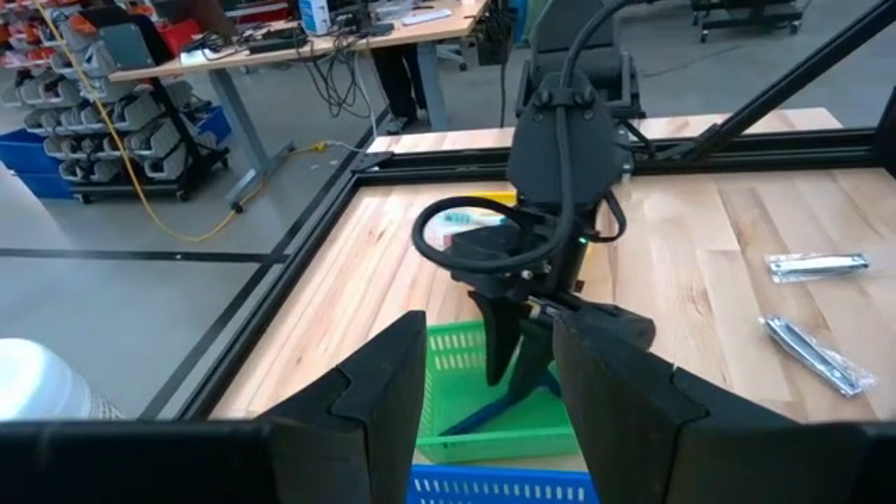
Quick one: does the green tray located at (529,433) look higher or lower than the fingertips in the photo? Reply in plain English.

In the photo, the green tray located at (529,433) appears lower than the fingertips.

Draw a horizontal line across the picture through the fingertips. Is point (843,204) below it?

No.

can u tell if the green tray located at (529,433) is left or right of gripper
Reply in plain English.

Should be right.

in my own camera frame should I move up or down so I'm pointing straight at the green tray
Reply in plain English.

Down in the wrist-cam view.

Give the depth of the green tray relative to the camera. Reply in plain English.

The camera is 325 millimetres from the green tray.

